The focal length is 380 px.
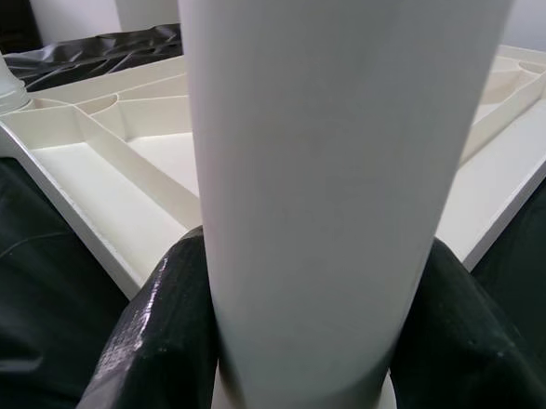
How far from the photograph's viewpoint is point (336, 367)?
0.061 m

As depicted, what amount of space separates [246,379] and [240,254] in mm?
25

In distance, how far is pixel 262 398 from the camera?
65 mm

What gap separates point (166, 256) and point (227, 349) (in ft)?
0.066

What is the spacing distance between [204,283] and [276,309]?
0.54 inches

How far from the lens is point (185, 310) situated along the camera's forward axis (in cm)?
5.7

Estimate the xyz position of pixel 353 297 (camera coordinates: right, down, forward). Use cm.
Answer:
(1.2, 1.4, 5.5)

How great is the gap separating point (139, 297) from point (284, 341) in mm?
25

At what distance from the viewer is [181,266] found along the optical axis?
2.52 inches

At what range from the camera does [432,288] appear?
0.061 meters

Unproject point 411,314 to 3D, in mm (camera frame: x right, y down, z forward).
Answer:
(23, 18, 62)

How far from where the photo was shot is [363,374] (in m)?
0.064

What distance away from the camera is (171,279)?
0.203 ft

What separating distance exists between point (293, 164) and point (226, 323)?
0.097 ft

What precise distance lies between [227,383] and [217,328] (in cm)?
1.3

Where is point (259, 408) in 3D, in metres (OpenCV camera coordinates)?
(-0.002, 0.036, 0.067)

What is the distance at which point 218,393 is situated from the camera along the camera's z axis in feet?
0.242

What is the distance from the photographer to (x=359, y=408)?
68mm
